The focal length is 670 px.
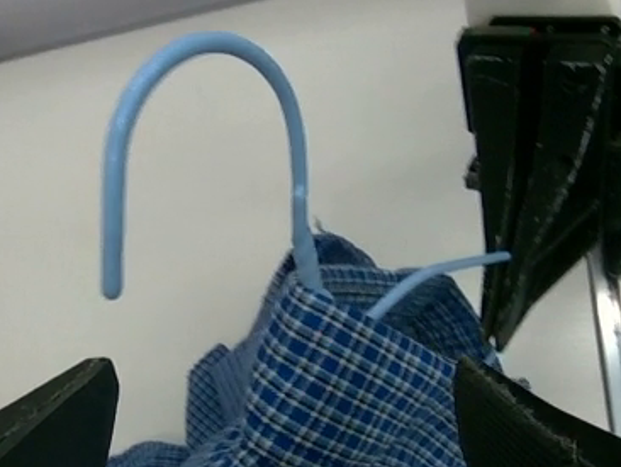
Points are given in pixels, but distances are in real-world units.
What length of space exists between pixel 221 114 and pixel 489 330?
493 millimetres

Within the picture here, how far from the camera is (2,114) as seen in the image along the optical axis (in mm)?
818

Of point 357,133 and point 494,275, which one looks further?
point 357,133

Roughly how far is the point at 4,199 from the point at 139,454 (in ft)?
1.222

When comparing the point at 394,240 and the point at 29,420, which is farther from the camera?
the point at 394,240

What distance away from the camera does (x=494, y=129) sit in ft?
0.922

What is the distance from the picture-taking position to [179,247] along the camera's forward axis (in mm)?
672

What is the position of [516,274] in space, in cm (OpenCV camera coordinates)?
(8.6, 1.7, 28.1)

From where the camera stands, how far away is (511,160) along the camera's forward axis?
0.280 metres

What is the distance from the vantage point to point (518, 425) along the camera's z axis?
10.5 centimetres

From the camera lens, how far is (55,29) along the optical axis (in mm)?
857

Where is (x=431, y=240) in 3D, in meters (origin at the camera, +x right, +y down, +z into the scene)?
(0.108, 0.007, 0.602)

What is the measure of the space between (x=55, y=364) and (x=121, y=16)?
1.454ft

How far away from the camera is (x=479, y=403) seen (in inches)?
4.97

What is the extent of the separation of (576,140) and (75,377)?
0.213 metres

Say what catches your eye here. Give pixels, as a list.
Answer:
- hook (209,45)

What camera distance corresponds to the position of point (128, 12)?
2.735 ft

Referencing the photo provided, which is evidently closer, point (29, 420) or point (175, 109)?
point (29, 420)
